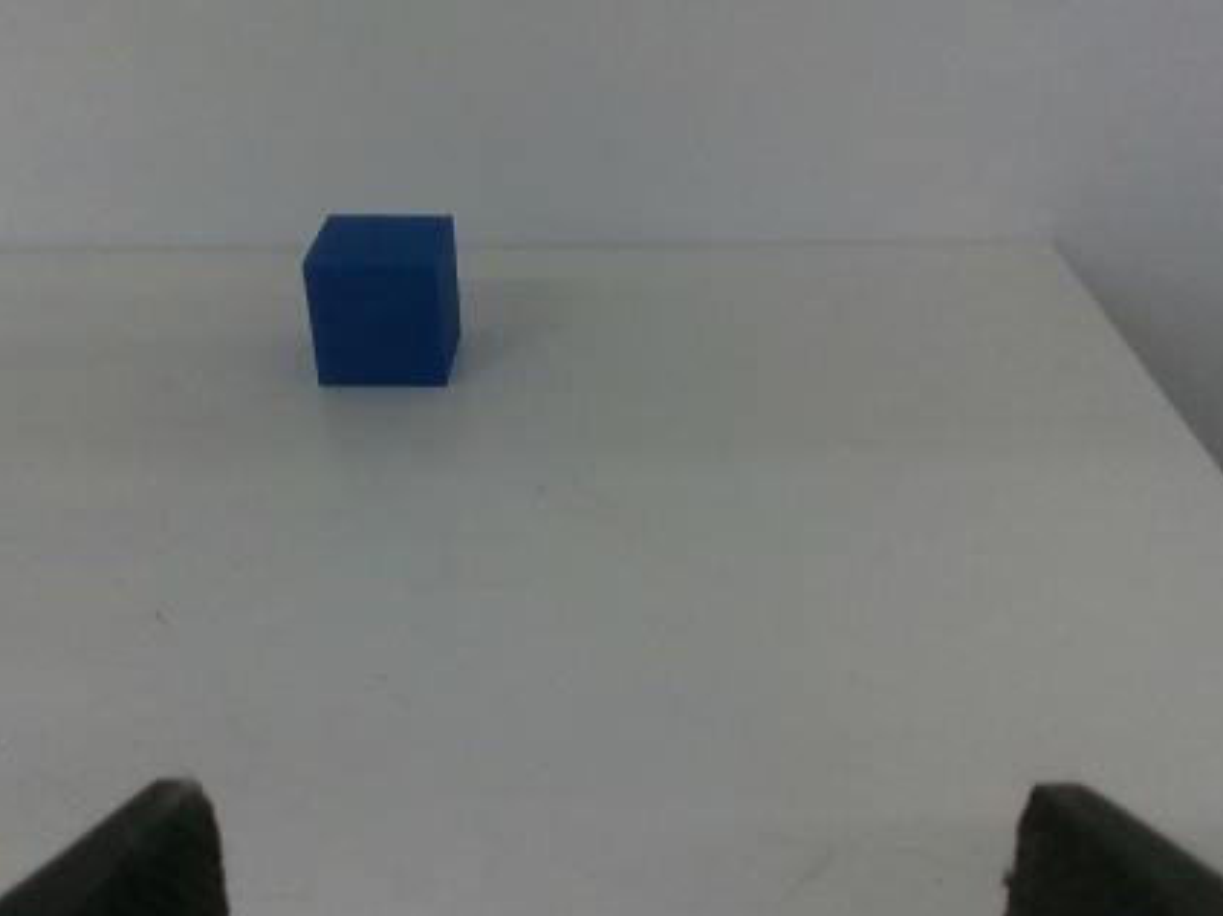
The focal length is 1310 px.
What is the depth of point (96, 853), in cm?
9.8
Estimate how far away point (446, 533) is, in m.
0.433
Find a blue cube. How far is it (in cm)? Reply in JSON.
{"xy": [383, 299], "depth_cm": 49.7}
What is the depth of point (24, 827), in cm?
32.8
